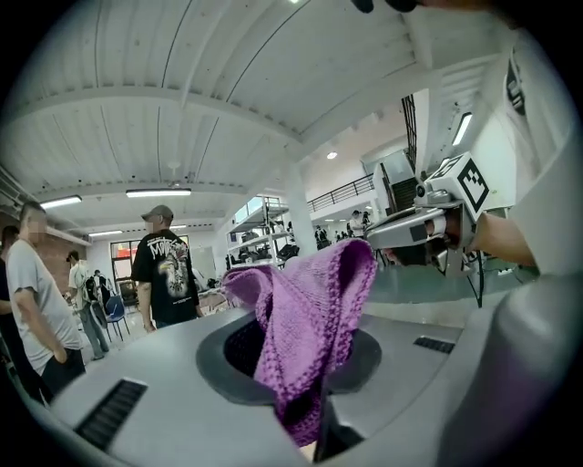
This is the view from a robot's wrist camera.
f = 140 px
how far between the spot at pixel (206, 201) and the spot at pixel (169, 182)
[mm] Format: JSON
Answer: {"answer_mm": 1428}
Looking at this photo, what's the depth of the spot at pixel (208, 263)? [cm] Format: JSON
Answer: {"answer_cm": 557.6}
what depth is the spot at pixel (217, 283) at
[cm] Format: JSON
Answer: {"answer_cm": 221.5}
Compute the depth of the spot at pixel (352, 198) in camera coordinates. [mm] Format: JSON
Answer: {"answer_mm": 7502}
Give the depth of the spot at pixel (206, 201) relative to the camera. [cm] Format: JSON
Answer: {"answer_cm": 361.9}
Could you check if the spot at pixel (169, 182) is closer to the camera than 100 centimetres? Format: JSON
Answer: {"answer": false}
